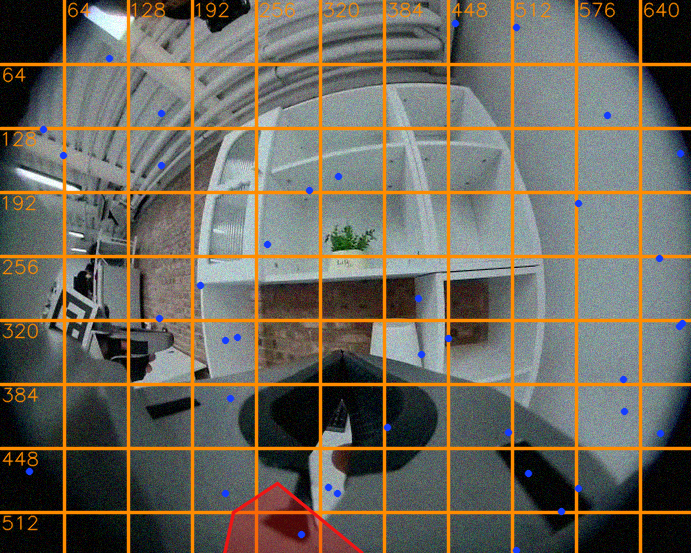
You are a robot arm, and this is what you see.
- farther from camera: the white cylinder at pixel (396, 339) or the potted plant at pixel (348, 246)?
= potted plant
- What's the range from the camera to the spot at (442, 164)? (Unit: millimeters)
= 386
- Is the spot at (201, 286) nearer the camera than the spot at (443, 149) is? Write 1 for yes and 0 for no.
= 0
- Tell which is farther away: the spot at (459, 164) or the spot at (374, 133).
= spot at (374, 133)
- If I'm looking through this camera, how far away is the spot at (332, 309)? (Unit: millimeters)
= 662
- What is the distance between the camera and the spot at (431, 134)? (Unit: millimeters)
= 536
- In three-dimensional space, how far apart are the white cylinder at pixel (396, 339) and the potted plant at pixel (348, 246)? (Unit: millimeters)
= 298
